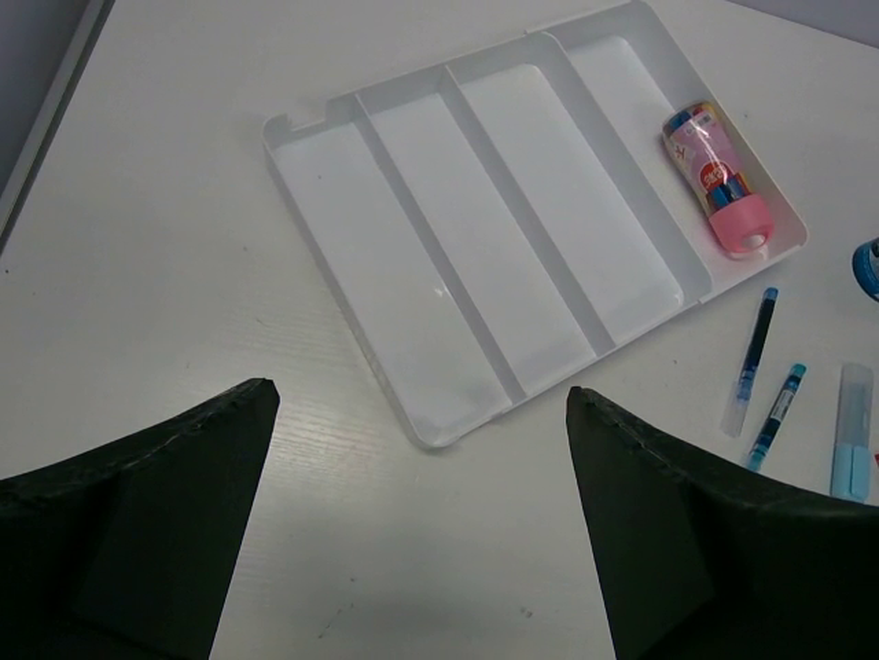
does the light-blue marker at (786, 398) fall within 70 cm of gripper tips
Reply YES or NO.
Answer: YES
Gripper needs to go left or right to reach the white tray at (501, 223)?
Answer: Right
Distance the end effector must still advance to draw even with the white tray at (501, 223)? Answer in cm.
Answer: Approx. 26.4 cm
